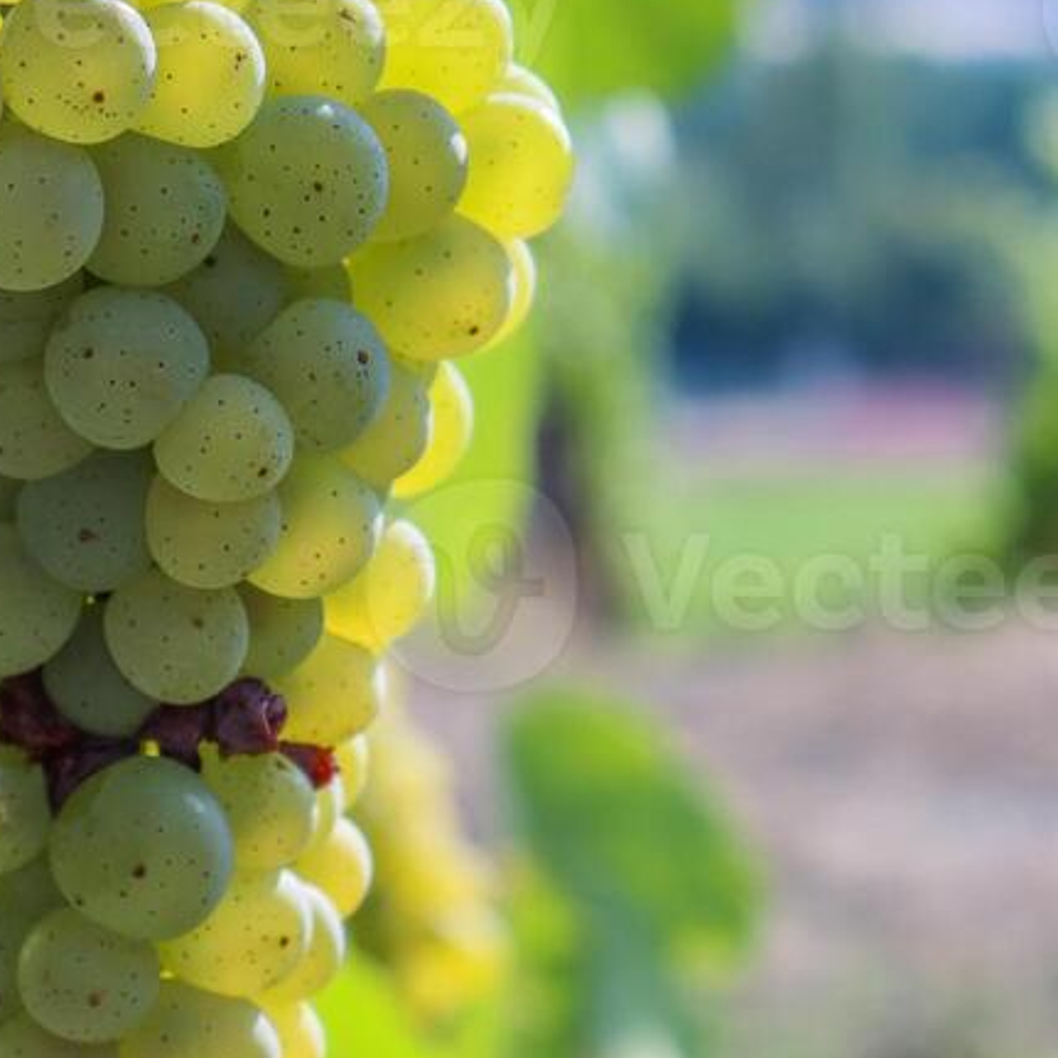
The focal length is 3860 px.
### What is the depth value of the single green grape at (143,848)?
34.0 centimetres

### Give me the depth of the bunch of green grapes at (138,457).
34.7 centimetres

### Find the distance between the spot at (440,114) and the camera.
35.2 centimetres

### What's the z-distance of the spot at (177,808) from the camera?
34.1 centimetres

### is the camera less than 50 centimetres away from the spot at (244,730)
Yep

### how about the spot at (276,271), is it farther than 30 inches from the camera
Nope

